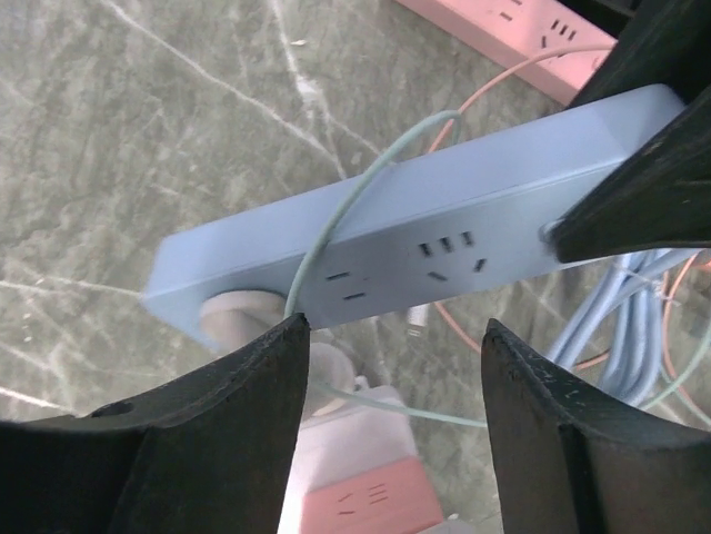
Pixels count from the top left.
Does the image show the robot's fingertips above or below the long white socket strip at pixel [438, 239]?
Below.
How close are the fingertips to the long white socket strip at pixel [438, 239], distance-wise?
3.1 centimetres.
